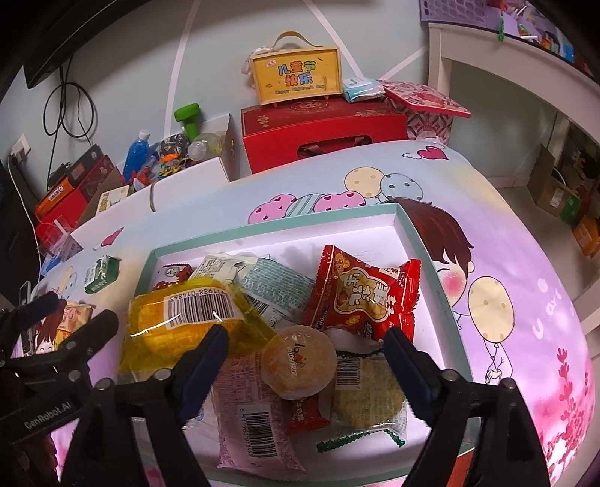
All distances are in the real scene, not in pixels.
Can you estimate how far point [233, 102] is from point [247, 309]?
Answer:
59.0 centimetres
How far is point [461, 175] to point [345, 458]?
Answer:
37.7 centimetres
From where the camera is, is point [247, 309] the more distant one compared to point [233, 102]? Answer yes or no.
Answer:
no
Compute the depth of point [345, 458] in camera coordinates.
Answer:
12.0 centimetres
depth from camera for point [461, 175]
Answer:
27.1 centimetres
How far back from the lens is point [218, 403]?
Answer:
12.6 centimetres
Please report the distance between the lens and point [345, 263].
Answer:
17.2 centimetres
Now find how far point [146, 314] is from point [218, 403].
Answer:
7.5 centimetres
